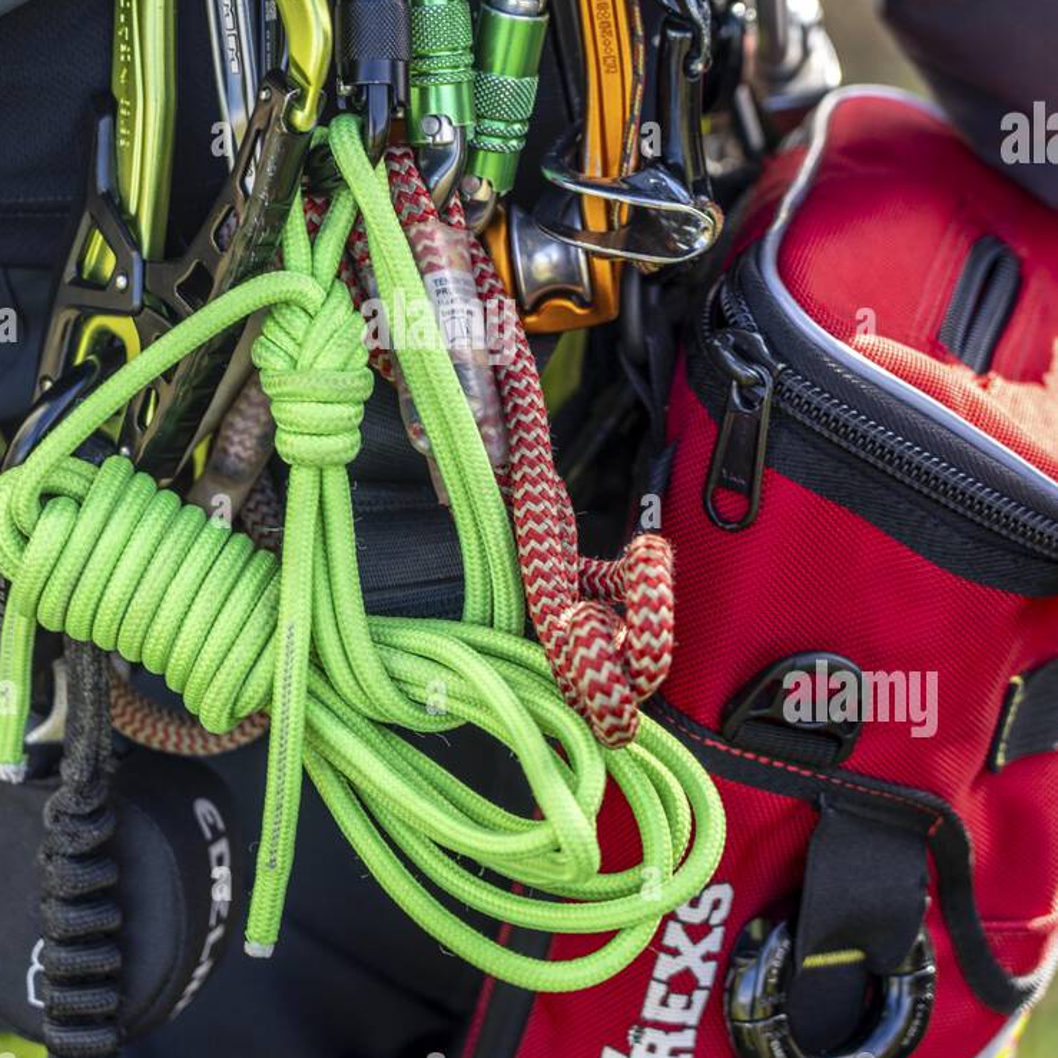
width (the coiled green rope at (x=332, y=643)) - 16.2 cm.
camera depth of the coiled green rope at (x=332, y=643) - 57.4 cm.
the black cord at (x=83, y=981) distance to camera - 62.1 cm.
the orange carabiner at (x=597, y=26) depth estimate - 60.5 cm.
